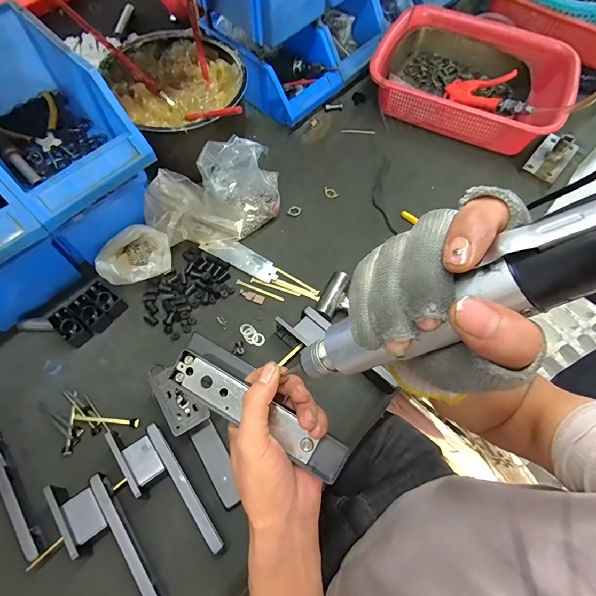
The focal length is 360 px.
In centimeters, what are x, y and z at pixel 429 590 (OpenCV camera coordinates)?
(11.8, 26.2, 32.6)

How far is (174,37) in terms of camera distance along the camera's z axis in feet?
2.091

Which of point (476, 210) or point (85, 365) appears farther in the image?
point (85, 365)

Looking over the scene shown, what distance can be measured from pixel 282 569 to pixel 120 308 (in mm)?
422

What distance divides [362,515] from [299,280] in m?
0.357

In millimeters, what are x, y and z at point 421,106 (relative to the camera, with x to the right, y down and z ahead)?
(231, -358, 682)

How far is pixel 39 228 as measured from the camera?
40.8 centimetres

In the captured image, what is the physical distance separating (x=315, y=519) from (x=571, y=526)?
0.640 feet

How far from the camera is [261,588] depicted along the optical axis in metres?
0.285

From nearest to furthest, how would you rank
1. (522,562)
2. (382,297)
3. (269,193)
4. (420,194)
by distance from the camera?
1. (382,297)
2. (522,562)
3. (269,193)
4. (420,194)

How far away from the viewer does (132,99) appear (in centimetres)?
59.1

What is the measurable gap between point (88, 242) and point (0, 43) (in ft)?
0.864

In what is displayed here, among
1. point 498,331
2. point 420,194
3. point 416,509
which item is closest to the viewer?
point 498,331

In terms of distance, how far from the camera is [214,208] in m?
0.565

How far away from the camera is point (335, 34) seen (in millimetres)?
754

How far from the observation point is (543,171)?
68.6cm

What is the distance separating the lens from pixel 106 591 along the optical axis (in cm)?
41.6

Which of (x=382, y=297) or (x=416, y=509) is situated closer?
(x=382, y=297)

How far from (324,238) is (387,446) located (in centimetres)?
35.4

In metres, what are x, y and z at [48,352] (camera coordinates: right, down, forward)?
(-0.365, 0.080, 0.533)

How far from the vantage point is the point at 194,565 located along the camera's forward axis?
1.414ft

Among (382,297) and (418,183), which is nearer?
(382,297)

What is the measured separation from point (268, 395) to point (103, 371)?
342 millimetres
